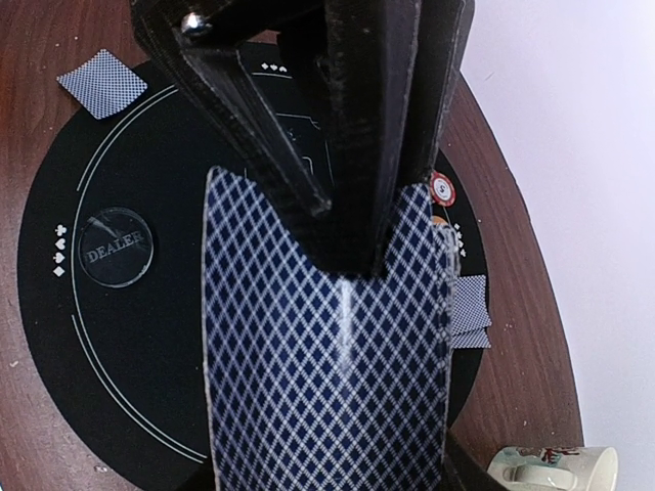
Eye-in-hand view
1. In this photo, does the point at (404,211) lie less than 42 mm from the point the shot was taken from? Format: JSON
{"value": false}
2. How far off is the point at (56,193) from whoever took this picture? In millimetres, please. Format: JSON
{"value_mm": 219}
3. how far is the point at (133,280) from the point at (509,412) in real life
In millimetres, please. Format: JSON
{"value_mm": 433}
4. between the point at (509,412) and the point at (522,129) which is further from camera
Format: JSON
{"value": "point at (522,129)"}
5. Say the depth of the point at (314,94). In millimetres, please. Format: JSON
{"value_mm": 109}
